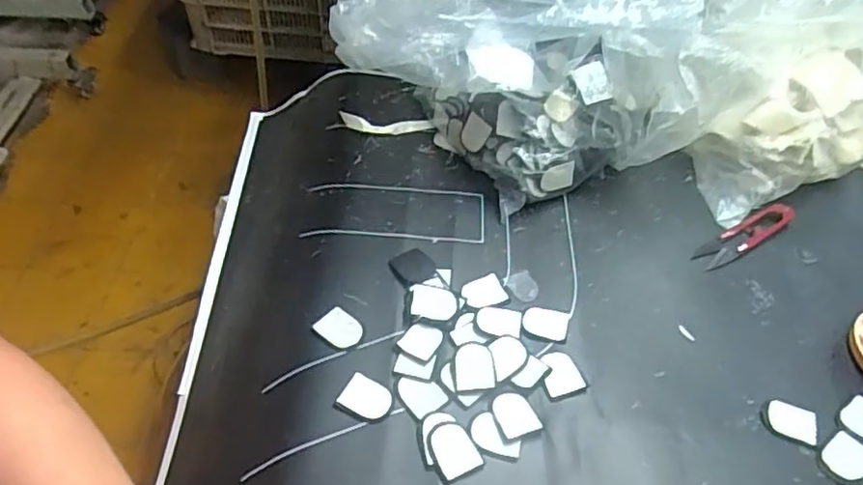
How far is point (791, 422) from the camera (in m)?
0.401
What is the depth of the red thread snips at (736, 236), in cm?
50.4
